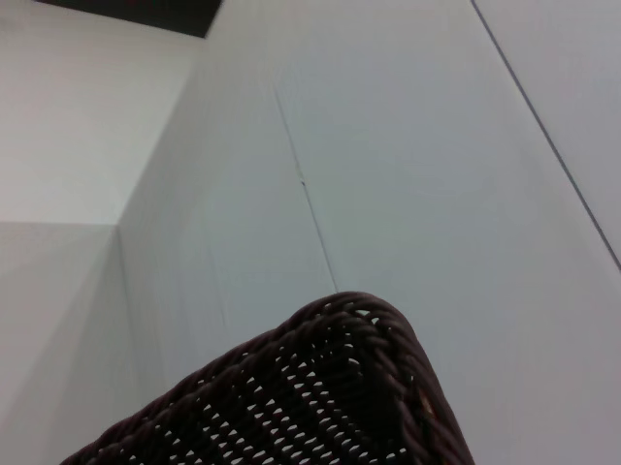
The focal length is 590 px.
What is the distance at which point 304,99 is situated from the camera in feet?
3.145

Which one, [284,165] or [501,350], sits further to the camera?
[284,165]

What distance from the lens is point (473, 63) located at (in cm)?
68.8

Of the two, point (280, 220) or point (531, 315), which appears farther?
point (280, 220)

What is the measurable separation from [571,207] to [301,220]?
1.449 feet

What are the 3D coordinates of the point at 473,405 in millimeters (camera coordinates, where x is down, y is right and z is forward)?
(189, 172, 650)

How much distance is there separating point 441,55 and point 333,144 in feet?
0.712

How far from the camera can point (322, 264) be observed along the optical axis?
2.863 feet

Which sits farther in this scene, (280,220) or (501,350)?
(280,220)

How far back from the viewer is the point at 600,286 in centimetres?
55.3

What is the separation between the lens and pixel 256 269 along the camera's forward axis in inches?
39.97

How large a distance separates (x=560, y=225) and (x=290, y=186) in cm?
47.2

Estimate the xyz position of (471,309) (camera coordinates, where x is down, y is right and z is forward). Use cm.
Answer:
(8.5, 17.3, 66.1)

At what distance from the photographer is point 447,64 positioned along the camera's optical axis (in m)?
0.718

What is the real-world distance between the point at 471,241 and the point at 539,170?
110mm

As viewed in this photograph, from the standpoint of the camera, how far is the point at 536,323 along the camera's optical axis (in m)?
0.600

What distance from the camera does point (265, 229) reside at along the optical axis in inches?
39.59

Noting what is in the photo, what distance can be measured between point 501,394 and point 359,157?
371 mm

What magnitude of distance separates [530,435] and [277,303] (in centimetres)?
46.0

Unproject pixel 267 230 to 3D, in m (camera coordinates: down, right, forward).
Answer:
(-0.007, -0.085, 0.999)

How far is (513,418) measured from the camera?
0.612 meters
